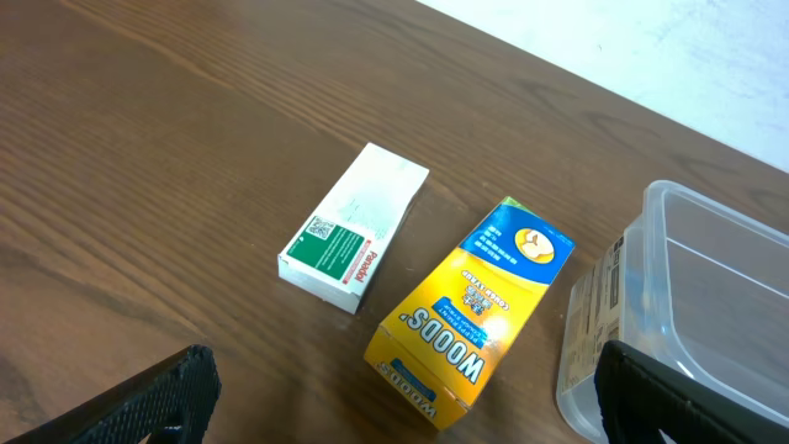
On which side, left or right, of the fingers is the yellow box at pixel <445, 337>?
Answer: right
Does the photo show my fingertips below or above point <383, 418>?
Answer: above
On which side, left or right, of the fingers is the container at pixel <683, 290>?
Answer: right
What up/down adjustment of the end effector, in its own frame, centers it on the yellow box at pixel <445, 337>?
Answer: down by 6.6 centimeters
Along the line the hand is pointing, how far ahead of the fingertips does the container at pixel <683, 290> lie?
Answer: 12.7 centimeters
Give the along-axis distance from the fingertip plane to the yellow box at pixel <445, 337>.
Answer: 8.2 centimeters
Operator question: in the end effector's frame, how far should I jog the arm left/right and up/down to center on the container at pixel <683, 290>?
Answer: right by 17.3 centimeters / down by 7.0 centimeters
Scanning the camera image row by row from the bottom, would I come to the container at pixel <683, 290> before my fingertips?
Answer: no
